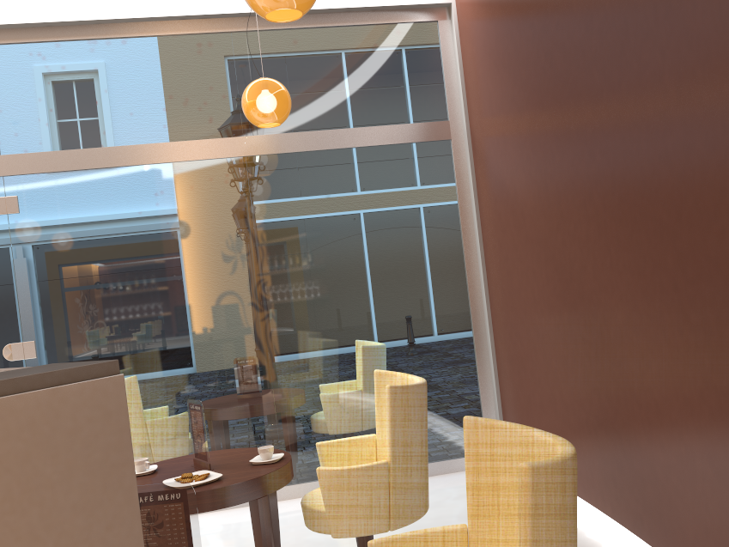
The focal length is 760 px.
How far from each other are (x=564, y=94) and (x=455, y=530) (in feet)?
8.19

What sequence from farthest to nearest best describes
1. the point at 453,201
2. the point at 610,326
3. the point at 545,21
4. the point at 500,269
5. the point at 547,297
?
the point at 453,201 → the point at 500,269 → the point at 547,297 → the point at 545,21 → the point at 610,326

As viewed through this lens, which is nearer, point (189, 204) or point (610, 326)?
point (610, 326)

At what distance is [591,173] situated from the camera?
3765 millimetres

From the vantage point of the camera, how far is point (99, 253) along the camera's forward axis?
536cm

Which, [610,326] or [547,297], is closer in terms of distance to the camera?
[610,326]

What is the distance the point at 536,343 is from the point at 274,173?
2.23 meters

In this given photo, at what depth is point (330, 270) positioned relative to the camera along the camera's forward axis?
560cm

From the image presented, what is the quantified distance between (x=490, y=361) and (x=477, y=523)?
340 centimetres

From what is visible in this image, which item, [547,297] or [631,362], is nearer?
[631,362]

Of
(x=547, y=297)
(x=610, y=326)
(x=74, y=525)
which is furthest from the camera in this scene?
(x=547, y=297)

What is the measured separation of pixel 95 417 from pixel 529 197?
434cm

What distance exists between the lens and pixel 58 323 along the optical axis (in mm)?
5298

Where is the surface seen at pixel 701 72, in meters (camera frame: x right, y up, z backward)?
(1.16, 0.69, -2.59)

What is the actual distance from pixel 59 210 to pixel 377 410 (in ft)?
9.09

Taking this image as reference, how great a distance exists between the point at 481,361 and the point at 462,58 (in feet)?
7.47

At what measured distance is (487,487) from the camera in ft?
7.77

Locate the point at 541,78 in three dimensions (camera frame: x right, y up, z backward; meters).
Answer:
(1.00, 1.10, -4.30)

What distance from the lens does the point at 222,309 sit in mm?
5471

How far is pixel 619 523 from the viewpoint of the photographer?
12.7ft

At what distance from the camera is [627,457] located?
3.69m

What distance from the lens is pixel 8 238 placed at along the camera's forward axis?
208 inches

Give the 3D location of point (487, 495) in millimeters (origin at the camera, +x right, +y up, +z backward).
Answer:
(386, -696, -2368)
